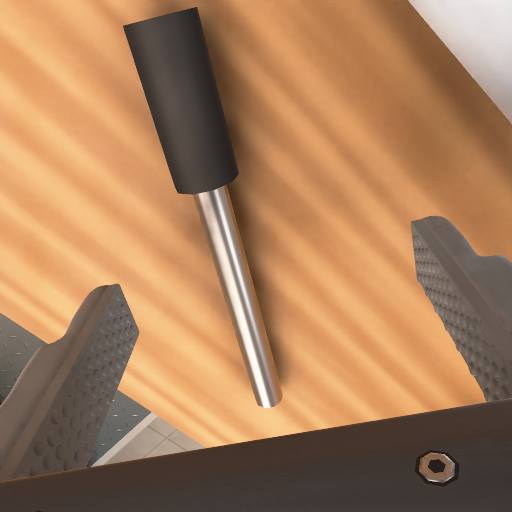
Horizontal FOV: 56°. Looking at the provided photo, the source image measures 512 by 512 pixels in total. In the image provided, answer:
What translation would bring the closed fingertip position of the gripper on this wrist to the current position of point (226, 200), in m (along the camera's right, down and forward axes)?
(-0.013, -0.026, 0.008)

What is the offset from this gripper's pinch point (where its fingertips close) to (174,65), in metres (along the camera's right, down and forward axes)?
(-0.026, -0.060, -0.019)

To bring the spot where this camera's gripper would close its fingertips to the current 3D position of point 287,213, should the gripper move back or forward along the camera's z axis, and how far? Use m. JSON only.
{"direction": "forward", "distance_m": 0.024}

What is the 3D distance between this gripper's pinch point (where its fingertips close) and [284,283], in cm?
3.7

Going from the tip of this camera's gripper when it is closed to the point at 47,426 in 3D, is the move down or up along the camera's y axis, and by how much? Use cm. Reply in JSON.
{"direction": "down", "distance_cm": 2.8}

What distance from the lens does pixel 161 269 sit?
0.615 ft

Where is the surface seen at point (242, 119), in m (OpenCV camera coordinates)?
(-0.004, -0.046, 0.162)

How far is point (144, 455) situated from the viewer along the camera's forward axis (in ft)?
4.096

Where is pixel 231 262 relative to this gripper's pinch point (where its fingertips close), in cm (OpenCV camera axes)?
(-1.2, -0.5, 1.6)

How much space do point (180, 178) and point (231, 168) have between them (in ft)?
0.054

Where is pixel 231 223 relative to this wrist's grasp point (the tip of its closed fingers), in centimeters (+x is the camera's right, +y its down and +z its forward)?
(-1.2, -1.9, 1.1)

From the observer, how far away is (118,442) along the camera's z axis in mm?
1008

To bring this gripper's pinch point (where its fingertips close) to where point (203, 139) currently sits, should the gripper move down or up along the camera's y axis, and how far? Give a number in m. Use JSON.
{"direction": "up", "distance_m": 0.042}

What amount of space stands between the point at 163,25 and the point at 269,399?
0.470 ft

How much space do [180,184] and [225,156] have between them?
0.017 meters

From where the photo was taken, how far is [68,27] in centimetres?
15.0

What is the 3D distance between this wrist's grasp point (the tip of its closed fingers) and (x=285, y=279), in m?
0.037

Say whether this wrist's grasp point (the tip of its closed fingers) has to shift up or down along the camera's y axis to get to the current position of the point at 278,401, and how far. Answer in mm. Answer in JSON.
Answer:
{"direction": "down", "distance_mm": 53}

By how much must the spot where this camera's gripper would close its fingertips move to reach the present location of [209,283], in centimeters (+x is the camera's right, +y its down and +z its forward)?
(-2.2, 0.3, 3.7)

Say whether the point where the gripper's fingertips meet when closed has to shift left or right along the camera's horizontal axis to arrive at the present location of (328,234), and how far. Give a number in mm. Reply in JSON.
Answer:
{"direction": "right", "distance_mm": 24}
